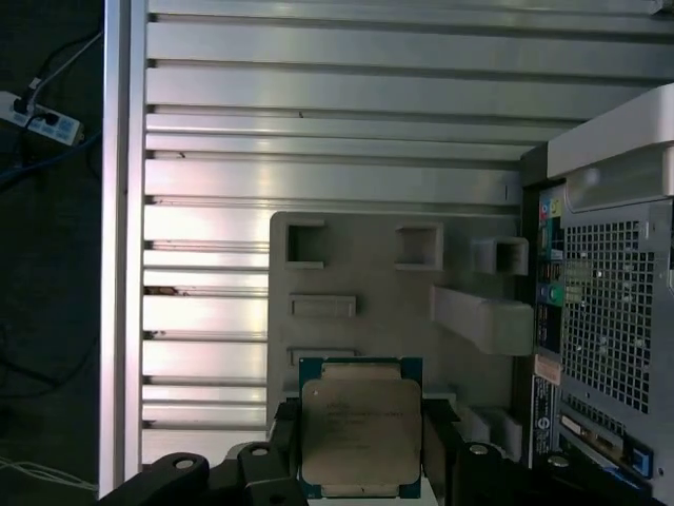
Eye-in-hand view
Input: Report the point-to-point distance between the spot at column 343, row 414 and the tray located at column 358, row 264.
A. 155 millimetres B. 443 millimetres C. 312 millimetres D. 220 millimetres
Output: D. 220 millimetres
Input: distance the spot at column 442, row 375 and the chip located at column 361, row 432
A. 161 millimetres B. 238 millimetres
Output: B. 238 millimetres
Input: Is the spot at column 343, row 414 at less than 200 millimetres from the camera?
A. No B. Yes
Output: B. Yes
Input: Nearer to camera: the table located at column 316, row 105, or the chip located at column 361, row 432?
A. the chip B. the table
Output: A. the chip
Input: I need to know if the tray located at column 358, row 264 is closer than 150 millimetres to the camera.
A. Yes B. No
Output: B. No
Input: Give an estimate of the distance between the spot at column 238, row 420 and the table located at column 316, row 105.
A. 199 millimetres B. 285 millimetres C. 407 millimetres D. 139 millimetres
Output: B. 285 millimetres
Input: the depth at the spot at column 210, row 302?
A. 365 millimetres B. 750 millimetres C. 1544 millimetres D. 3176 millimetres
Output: A. 365 millimetres
